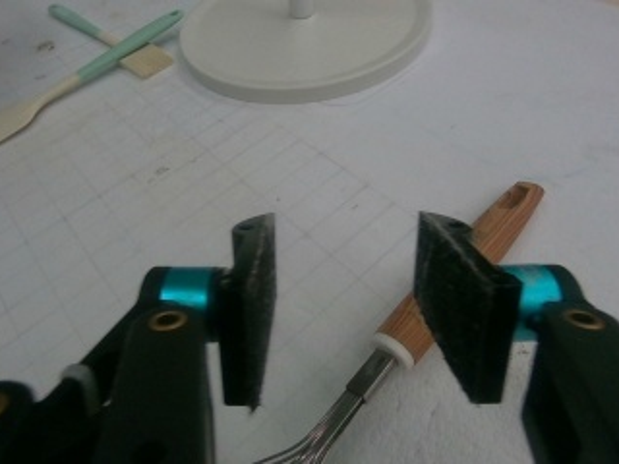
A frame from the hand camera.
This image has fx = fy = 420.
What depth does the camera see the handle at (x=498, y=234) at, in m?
approximately 0.199 m
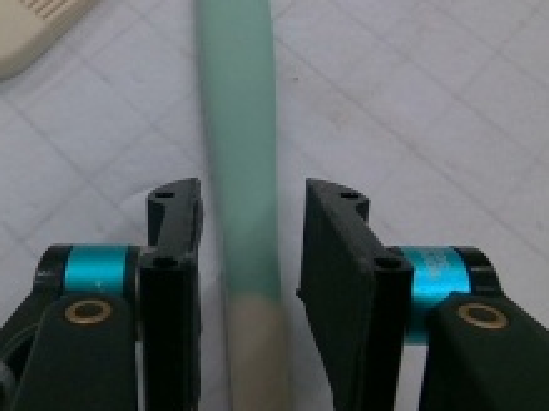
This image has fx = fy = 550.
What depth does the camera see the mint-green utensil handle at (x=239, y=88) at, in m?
approximately 0.113 m
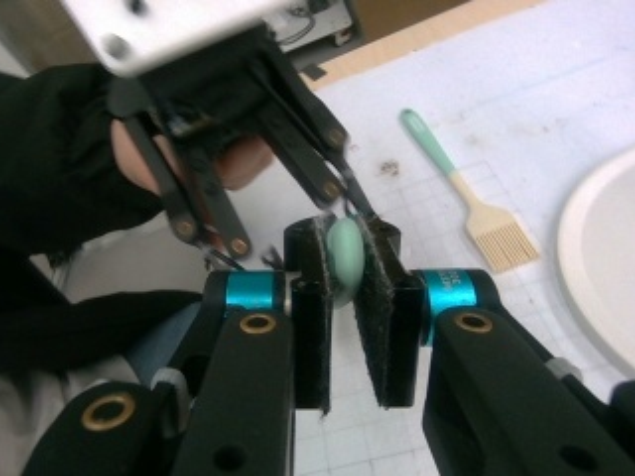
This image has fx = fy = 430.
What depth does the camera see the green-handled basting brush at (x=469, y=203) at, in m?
approximately 0.327 m
